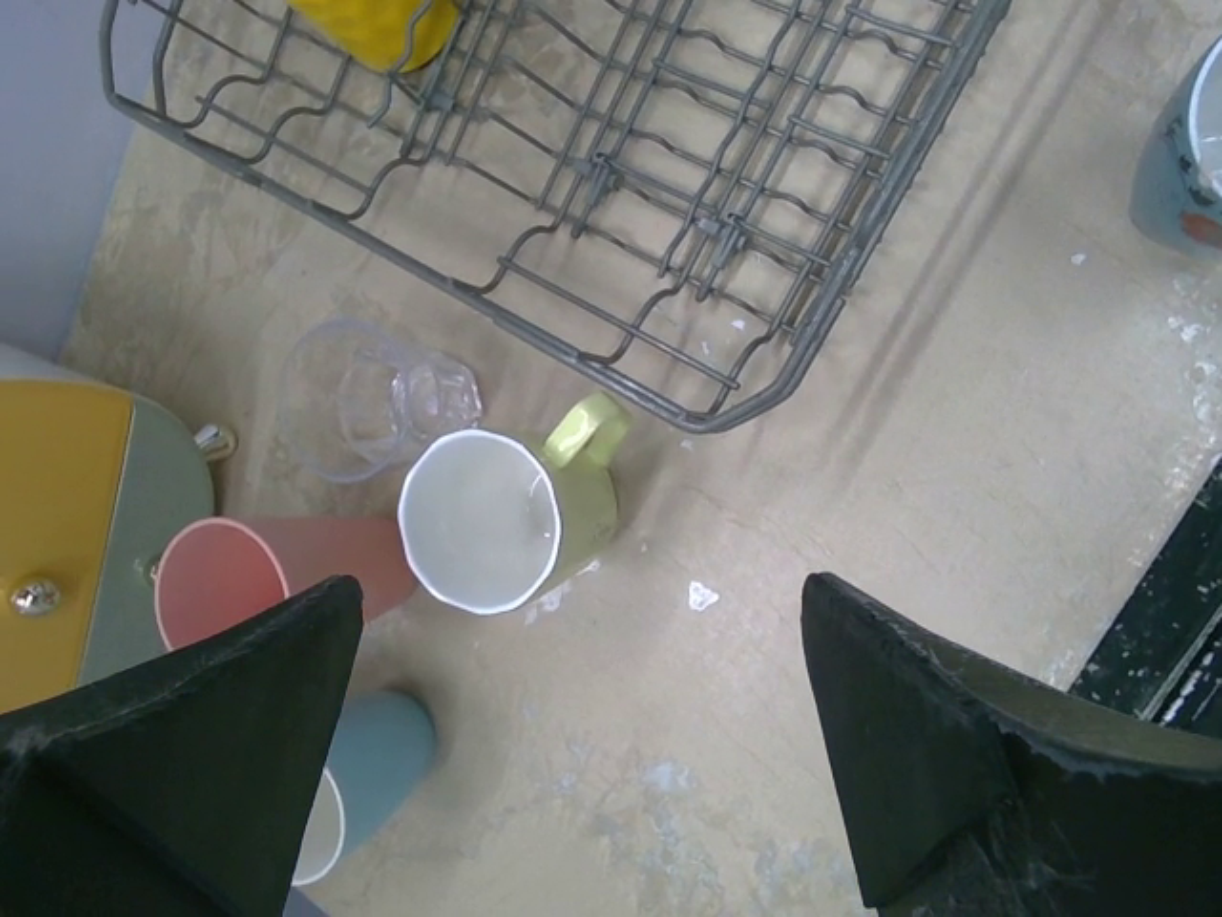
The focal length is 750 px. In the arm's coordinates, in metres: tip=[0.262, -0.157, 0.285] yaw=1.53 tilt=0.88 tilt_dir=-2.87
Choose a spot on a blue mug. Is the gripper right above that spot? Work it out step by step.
Blue mug: pixel (384, 744)
Spot straight below the gripper: (777, 507)
Gap right in the image: about -0.214 m
Gap up in the image: about -0.137 m
Image right, in the arm's axes = (cos(yaw), sin(yaw)) = (cos(1.53), sin(1.53)) = (0.041, 0.999)
Image up, in the arm's axes = (-sin(yaw), cos(yaw)) = (-0.999, 0.041)
Move = gap right * image right + gap up * image up = -0.214 * (0.041, 0.999) + (-0.137) * (-0.999, 0.041) = (0.128, -0.219) m
New position = tip + move = (0.262, -0.157) + (0.128, -0.219) = (0.390, -0.376) m
Distance to move = sqrt(0.128^2 + (-0.219)^2) = 0.254 m
Lined up (within 0.02 m)? 0.254 >= 0.02, so no
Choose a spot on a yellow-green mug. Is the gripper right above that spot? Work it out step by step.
Yellow-green mug: pixel (503, 514)
Spot straight below the gripper: (777, 507)
Gap right in the image: about -0.142 m
Gap up in the image: about -0.004 m
Image right, in the arm's axes = (cos(yaw), sin(yaw)) = (cos(1.53), sin(1.53)) = (0.041, 0.999)
Image up, in the arm's axes = (-sin(yaw), cos(yaw)) = (-0.999, 0.041)
Move = gap right * image right + gap up * image up = -0.142 * (0.041, 0.999) + (-0.004) * (-0.999, 0.041) = (-0.002, -0.142) m
New position = tip + move = (0.262, -0.157) + (-0.002, -0.142) = (0.260, -0.299) m
Distance to move = sqrt((-0.002)^2 + (-0.142)^2) = 0.142 m
Lined up (within 0.02 m)? 0.142 >= 0.02, so no
